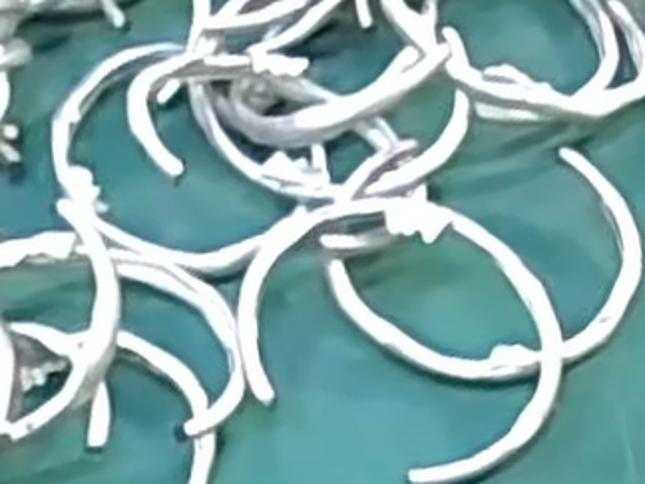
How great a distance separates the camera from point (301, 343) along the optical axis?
1.042 ft

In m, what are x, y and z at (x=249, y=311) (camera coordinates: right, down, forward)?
(-0.015, 0.014, 0.308)

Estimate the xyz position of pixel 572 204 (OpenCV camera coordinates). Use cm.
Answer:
(5.7, -0.9, 33.3)

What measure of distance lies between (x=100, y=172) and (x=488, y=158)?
0.090 m

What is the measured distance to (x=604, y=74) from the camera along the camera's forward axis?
0.346m

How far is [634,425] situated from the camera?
0.980 ft

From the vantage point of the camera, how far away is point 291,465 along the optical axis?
0.302 m

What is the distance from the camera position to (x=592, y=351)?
0.998ft

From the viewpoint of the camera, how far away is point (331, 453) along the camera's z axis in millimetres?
302

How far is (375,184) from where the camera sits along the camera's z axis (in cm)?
32.5

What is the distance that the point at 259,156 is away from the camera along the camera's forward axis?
333 mm

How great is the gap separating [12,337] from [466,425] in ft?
0.306

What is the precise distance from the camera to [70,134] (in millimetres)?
350

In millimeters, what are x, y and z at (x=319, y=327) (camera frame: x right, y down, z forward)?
(-1, 18, 319)
